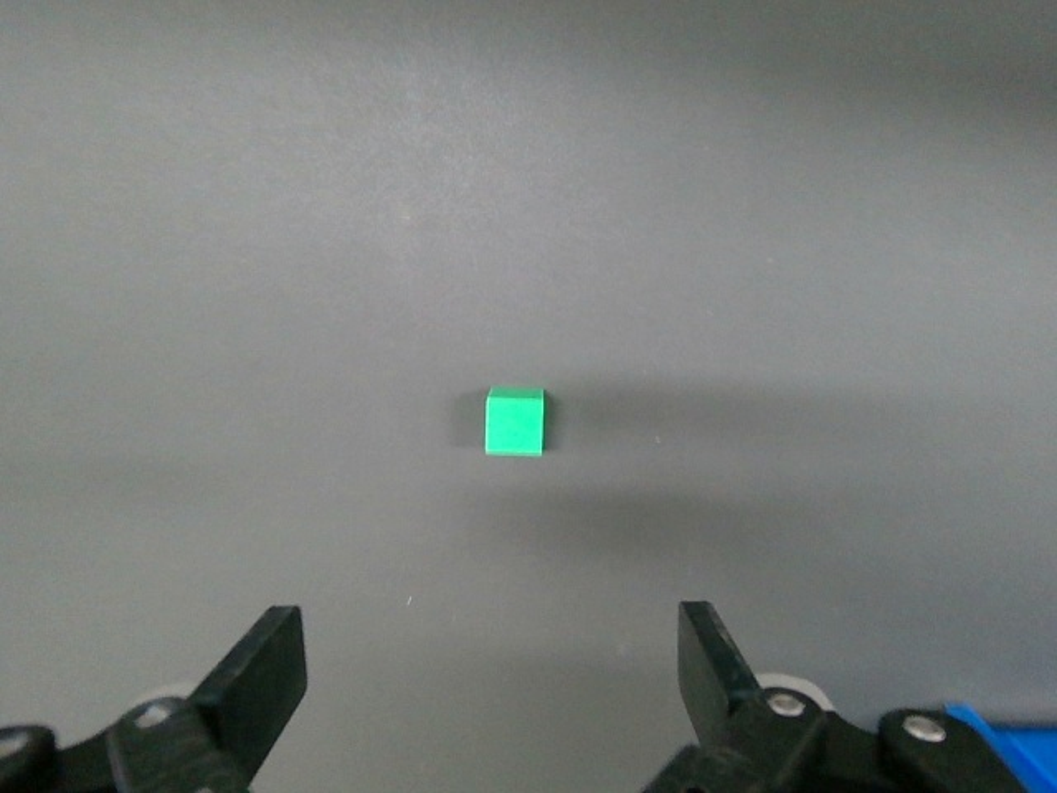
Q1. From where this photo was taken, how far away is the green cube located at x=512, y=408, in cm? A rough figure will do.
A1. It's roughly 40 centimetres from the lens.

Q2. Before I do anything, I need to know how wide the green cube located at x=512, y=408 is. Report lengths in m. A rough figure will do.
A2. About 0.04 metres, judging by the image.

